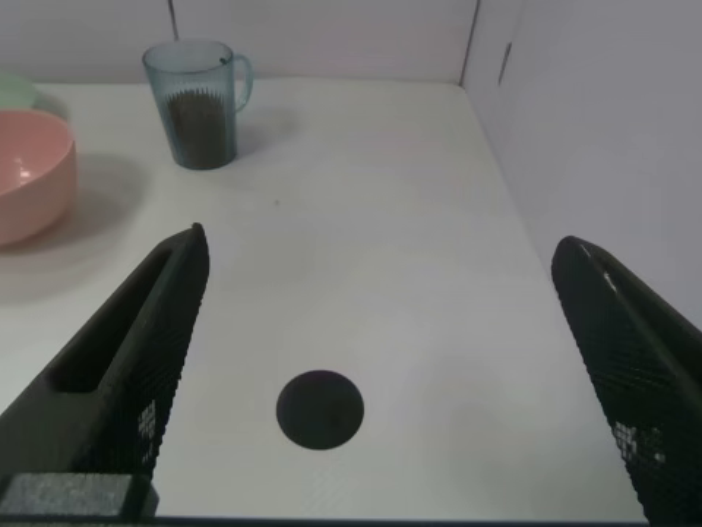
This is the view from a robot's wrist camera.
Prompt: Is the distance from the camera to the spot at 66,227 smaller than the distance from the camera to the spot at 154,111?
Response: Yes

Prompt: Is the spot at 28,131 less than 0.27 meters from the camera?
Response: No

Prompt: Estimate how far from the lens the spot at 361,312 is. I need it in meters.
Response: About 0.384 meters

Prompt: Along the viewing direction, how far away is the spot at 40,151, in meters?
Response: About 0.443 meters

